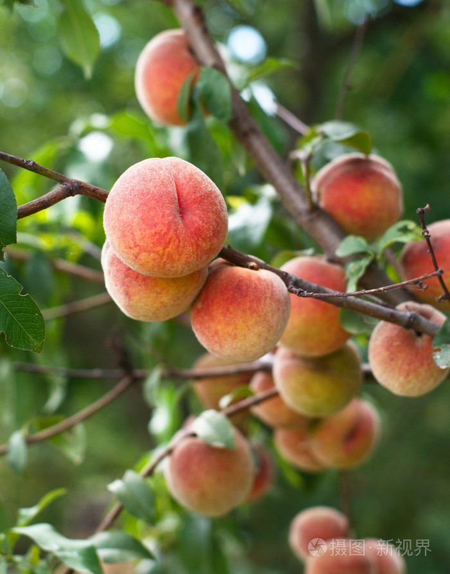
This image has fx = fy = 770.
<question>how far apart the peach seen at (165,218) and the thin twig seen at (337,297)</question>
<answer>approx. 0.111 meters</answer>
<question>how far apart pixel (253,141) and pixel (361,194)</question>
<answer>approx. 0.100 meters</answer>
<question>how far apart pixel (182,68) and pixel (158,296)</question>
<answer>approx. 0.289 meters</answer>
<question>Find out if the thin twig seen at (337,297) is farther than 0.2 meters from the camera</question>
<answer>yes</answer>
